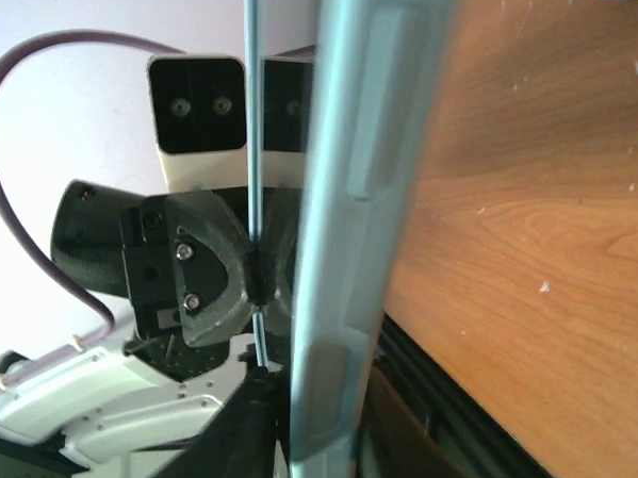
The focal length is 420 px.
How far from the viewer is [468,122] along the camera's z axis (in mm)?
323

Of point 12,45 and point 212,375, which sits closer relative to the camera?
point 212,375

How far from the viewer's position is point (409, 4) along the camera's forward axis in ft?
0.144

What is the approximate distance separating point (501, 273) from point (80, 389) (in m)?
0.343

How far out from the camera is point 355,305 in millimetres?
61

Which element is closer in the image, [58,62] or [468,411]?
[468,411]

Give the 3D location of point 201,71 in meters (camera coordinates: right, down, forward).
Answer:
(-0.051, -0.072, 0.179)

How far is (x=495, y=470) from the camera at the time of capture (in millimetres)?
266

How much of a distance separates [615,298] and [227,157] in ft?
0.622

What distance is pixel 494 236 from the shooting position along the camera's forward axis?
0.283 meters

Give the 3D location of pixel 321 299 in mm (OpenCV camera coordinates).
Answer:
(0, 9, 60)

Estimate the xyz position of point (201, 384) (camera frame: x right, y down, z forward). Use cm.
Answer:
(-11.3, 14.0, 39.7)

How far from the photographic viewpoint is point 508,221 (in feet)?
0.882

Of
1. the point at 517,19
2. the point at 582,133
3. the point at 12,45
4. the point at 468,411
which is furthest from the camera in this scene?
the point at 12,45

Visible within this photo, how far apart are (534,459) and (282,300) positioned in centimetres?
21.1

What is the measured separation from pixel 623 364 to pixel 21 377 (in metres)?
0.430

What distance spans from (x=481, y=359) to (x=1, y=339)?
0.735 meters

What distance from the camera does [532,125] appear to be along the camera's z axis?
249 mm

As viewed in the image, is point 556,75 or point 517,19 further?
point 517,19

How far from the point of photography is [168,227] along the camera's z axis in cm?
17.3

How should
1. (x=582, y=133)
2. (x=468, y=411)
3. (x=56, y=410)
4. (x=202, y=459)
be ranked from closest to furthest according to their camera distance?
(x=202, y=459) < (x=582, y=133) < (x=468, y=411) < (x=56, y=410)

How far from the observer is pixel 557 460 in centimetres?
21.9

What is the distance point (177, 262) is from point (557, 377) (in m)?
0.203
